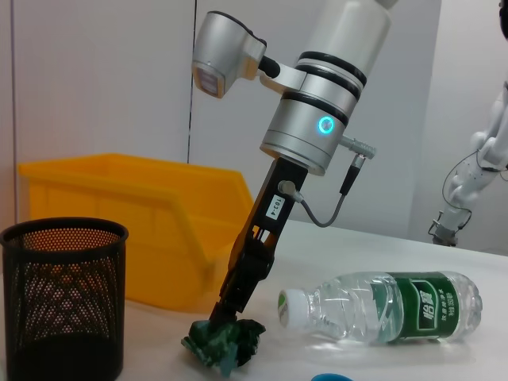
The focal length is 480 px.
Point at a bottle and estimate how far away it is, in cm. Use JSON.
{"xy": [369, 307], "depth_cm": 40.5}
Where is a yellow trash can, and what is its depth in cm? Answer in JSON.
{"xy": [184, 212], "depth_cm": 41.5}
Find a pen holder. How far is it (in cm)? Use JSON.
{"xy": [64, 263], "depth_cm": 30.2}
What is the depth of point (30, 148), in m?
0.532
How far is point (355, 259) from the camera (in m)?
0.646
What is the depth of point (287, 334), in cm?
43.0
